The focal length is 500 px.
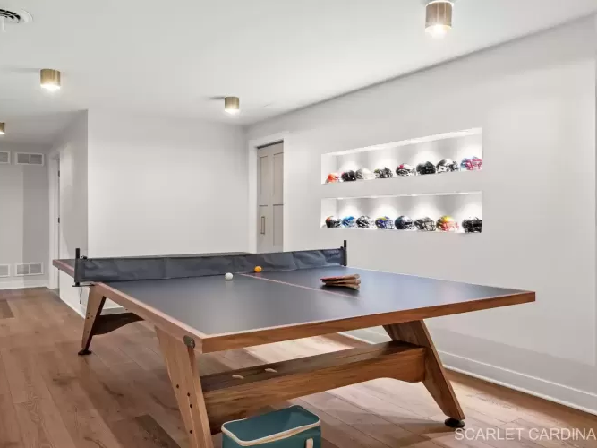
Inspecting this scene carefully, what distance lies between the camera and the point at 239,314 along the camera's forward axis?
1846 millimetres

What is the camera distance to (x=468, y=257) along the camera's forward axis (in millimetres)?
3511

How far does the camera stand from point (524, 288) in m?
3.17

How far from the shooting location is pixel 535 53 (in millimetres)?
3121

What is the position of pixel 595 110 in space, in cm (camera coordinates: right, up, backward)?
(167, 63, -283)

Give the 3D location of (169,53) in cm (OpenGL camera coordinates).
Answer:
(-87, 115, -338)

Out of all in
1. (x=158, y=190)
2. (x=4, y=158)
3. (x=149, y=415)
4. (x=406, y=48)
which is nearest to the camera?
(x=149, y=415)

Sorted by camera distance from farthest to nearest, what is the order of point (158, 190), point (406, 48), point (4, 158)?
point (4, 158) > point (158, 190) > point (406, 48)

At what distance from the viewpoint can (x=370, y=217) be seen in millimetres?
4530

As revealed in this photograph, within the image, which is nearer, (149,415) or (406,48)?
(149,415)

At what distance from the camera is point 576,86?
9.55 ft

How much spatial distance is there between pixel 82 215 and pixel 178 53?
8.74 feet

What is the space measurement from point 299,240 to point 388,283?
254 centimetres

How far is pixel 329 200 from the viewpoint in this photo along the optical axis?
4919 millimetres

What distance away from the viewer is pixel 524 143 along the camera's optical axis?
3.18 metres

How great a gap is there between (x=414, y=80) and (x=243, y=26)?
5.12 ft

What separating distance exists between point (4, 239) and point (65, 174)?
2.08 m

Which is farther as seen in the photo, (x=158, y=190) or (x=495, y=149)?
(x=158, y=190)

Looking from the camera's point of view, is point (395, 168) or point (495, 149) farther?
point (395, 168)

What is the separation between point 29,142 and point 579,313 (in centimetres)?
740

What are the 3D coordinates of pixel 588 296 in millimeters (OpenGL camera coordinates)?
(1642, -408, -2862)

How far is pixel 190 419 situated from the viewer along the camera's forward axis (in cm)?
197

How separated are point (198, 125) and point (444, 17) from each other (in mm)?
3767
